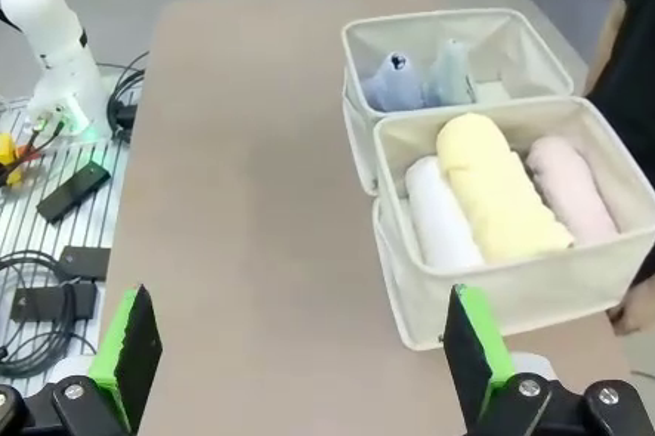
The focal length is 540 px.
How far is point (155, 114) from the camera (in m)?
0.89
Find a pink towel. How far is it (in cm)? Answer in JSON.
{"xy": [564, 178], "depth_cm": 58.7}
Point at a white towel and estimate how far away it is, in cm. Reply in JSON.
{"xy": [442, 229], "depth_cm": 55.8}
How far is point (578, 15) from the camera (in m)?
2.61
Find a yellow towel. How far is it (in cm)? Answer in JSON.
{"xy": [512, 222], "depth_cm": 47.5}
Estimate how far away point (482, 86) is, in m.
0.84
